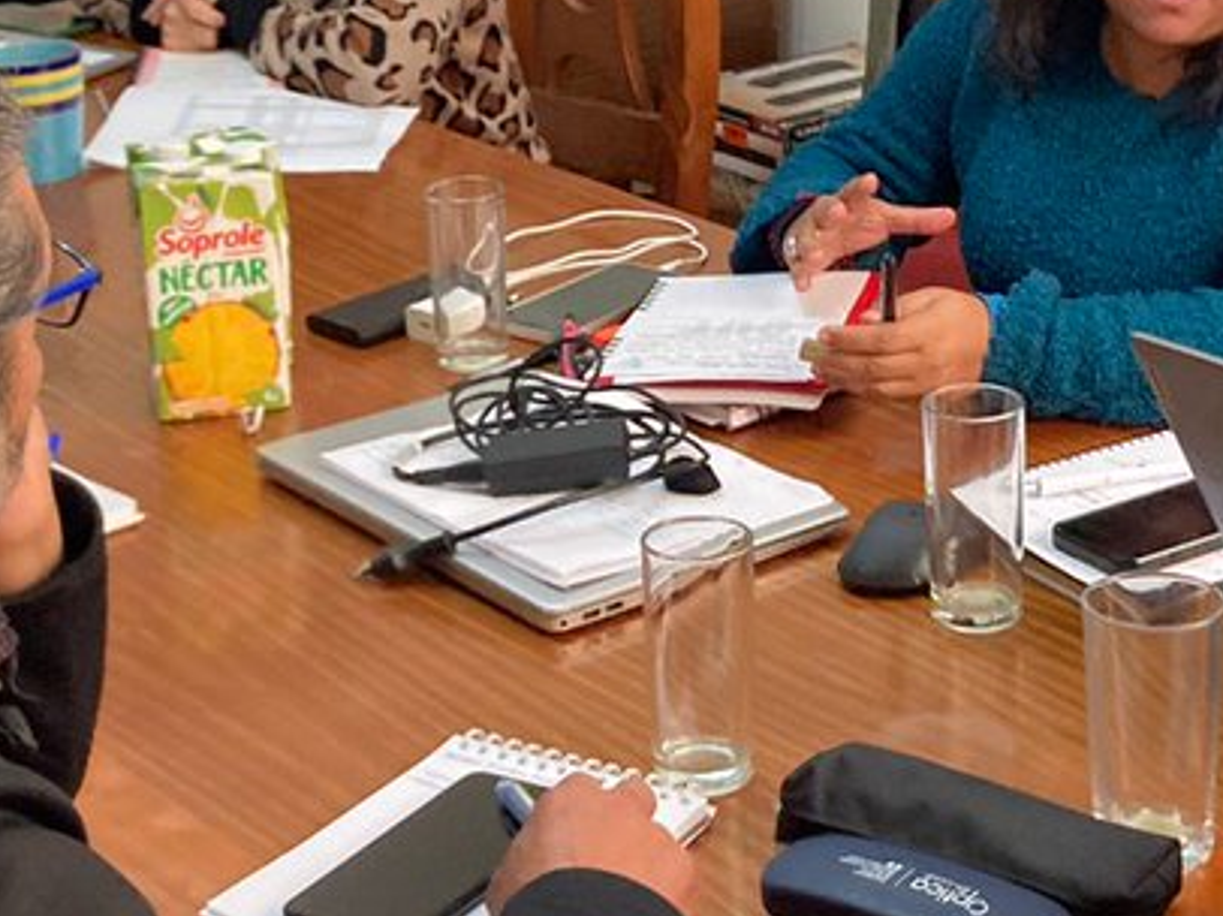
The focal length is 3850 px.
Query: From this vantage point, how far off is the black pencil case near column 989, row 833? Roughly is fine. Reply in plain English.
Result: The camera sees the black pencil case near column 989, row 833 at a depth of 1.6 metres.
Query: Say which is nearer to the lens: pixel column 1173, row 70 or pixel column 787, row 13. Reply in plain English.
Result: Depth-wise, of pixel column 1173, row 70 and pixel column 787, row 13, the nearer is pixel column 1173, row 70.
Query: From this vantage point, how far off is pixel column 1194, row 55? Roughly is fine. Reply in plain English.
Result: The picture puts pixel column 1194, row 55 at a depth of 2.4 metres.
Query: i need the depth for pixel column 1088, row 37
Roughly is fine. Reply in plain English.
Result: From where the picture was taken, pixel column 1088, row 37 is about 2.5 metres away.
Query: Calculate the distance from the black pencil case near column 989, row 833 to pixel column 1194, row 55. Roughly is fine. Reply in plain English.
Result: Between the black pencil case near column 989, row 833 and pixel column 1194, row 55, the distance is 0.9 metres.
